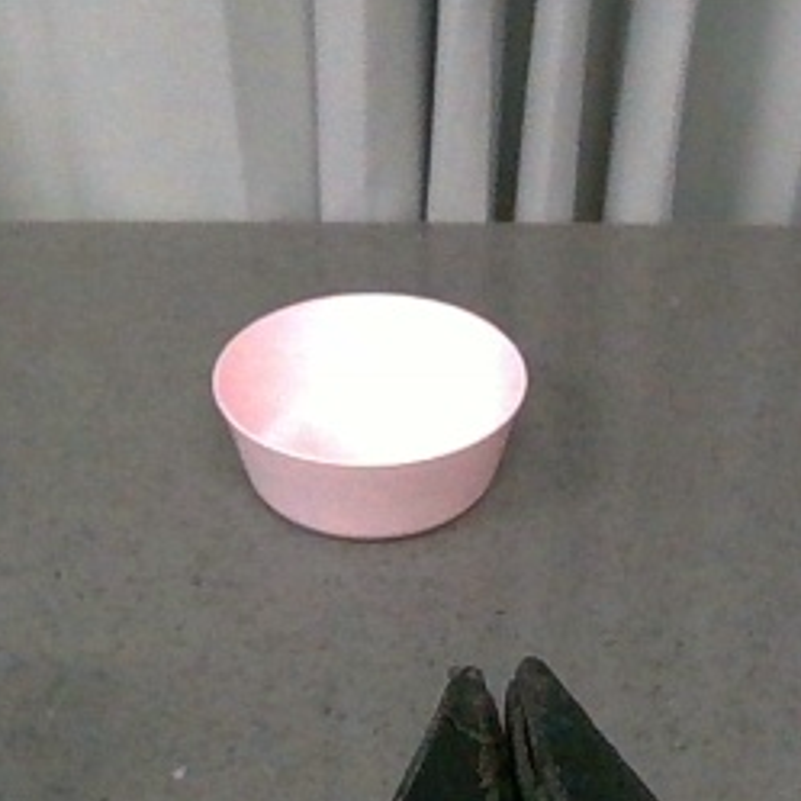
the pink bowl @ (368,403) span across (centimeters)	11.2
